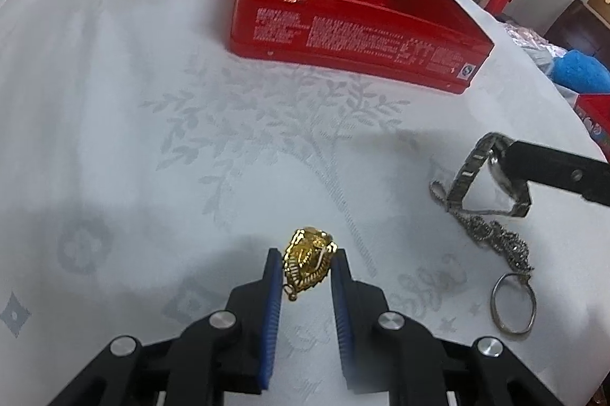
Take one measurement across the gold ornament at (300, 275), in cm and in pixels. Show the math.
True size ≈ 3.0 cm
Edges: (290, 301), (319, 229)
Size in the image = √((319 − 290)² + (301 − 229)²) = 78 px
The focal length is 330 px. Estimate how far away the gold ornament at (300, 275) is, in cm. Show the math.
Distance from the camera = focal length × true size / size in the image = 330 × 3.0 / 78 = 12.7 cm
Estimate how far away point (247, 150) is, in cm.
20.0
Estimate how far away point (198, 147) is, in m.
0.192
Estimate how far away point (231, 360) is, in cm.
6.8
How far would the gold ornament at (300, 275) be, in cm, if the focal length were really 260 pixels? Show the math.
Distance from the camera = focal length × true size / size in the image = 260 × 3.0 / 78 = 10.0 cm
